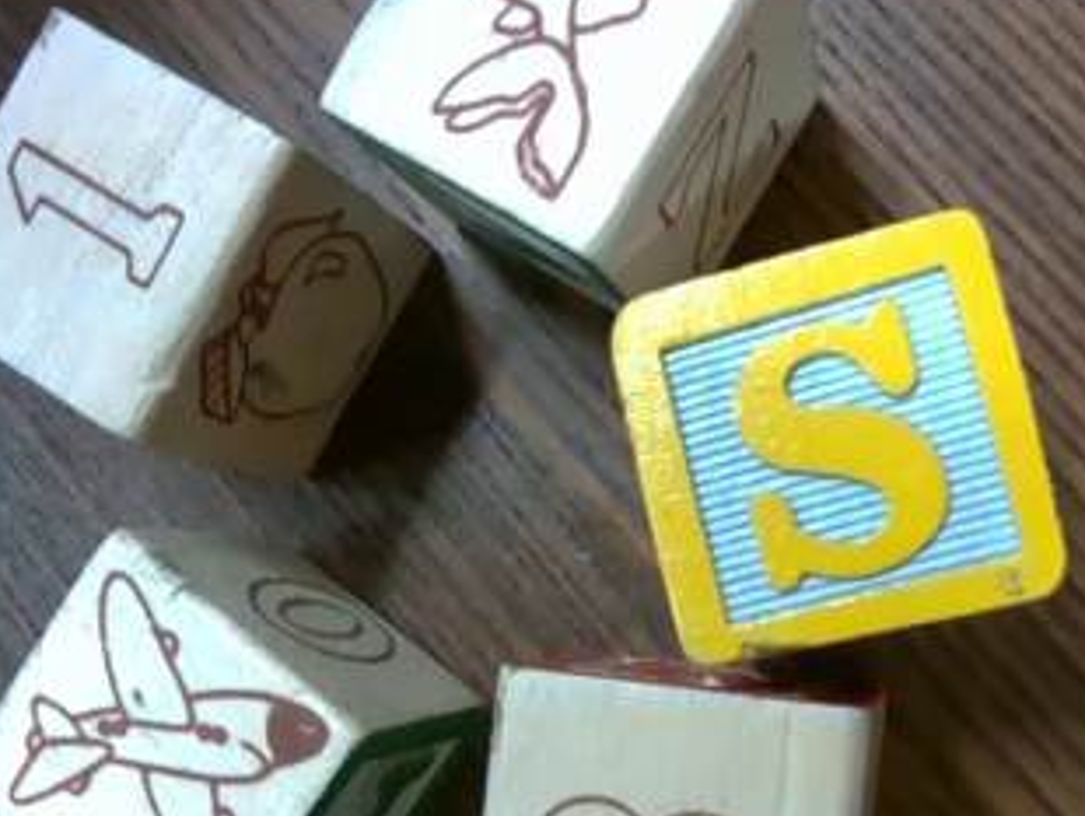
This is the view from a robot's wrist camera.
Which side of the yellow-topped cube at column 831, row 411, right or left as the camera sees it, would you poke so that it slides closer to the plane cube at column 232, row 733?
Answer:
right
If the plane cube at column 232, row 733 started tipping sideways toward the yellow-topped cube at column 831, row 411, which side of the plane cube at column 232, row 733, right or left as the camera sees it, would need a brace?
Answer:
right
